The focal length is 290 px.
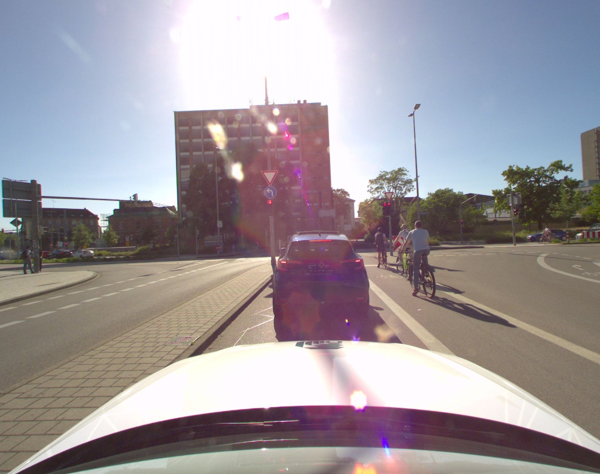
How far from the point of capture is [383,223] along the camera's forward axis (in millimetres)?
38057

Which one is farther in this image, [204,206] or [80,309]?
[204,206]

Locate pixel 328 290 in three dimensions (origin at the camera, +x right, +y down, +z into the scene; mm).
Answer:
(510, 921, 4978)

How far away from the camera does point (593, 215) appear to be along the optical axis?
2035 inches

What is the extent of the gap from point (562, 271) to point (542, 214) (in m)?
40.4

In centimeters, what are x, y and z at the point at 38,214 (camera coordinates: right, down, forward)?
(-1789, -153, 2062)

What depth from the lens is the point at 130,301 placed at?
24.9 feet

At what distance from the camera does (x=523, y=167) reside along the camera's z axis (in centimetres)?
4443

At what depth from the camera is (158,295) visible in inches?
318

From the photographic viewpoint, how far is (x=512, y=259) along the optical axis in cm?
1305

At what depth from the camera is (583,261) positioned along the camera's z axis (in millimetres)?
11581

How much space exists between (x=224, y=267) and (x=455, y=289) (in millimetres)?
11500

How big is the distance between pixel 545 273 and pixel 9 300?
1672 centimetres

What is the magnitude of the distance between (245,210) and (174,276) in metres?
40.2

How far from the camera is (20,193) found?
1992cm

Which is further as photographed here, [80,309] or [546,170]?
[546,170]

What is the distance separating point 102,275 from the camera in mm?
16143

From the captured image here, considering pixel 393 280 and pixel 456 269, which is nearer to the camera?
pixel 393 280

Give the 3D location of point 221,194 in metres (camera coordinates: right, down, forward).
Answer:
(-13.79, -7.57, 51.68)

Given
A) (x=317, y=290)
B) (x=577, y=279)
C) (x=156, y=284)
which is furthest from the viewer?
(x=156, y=284)

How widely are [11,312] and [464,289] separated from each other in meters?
11.3

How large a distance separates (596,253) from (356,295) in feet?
52.1

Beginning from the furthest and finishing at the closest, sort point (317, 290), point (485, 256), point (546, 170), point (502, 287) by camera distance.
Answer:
1. point (546, 170)
2. point (485, 256)
3. point (502, 287)
4. point (317, 290)
